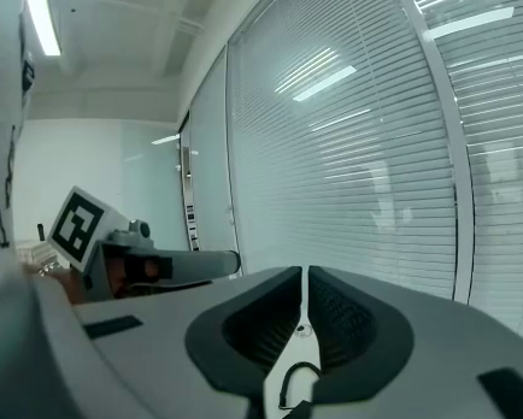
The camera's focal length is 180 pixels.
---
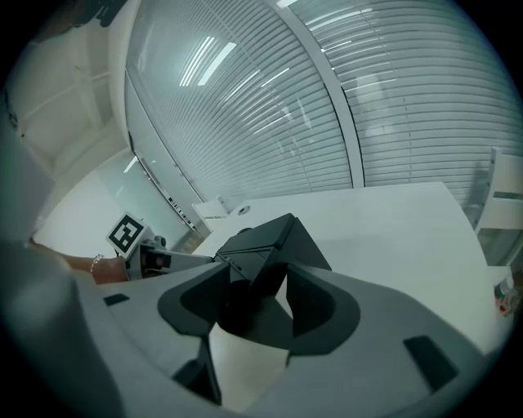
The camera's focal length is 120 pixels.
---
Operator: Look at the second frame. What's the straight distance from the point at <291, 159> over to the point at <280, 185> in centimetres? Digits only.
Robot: 13.1
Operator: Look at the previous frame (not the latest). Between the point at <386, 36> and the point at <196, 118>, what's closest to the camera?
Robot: point at <386, 36>
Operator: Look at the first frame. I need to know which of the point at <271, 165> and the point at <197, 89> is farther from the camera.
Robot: point at <197, 89>
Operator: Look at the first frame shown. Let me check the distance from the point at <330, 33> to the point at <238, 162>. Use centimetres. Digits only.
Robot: 76.0
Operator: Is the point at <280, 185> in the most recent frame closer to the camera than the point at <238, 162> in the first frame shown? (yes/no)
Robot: yes
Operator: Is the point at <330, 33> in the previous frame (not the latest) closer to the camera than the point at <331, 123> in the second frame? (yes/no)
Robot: no
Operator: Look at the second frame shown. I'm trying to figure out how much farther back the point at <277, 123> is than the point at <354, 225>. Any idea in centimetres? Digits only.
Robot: 12.3
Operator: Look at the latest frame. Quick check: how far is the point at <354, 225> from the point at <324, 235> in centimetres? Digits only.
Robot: 7.5
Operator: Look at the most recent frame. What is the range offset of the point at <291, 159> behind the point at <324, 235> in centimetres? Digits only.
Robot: 16.2
